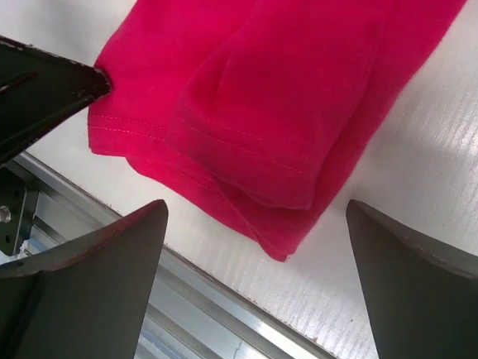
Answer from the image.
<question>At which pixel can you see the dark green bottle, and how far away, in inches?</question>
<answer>I can't find the dark green bottle in this picture.</answer>
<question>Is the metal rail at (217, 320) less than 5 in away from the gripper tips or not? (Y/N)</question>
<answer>Y</answer>
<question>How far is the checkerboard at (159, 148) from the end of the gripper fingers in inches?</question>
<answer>This photo doesn't show any checkerboard.</answer>
